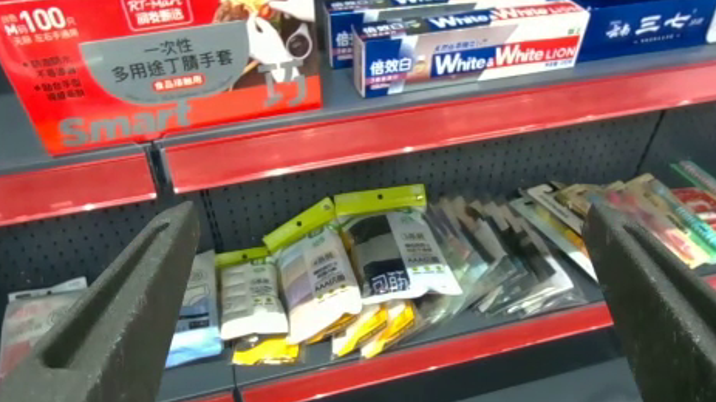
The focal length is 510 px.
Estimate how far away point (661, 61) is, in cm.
52.2
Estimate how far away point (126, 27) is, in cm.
37.7
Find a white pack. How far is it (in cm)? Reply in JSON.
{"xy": [39, 306], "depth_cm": 79.8}
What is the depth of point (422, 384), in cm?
110.4
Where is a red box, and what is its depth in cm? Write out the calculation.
Location: (153, 48)
Edges: (5, 68), (315, 31)
Span in the image = √((315 − 5)² + (68 − 31)²) = 312 px
True span ≈ 23.3 cm
Distance = focal length × true span / span in the image = 510 × 23.3 / 312 = 38.1 cm
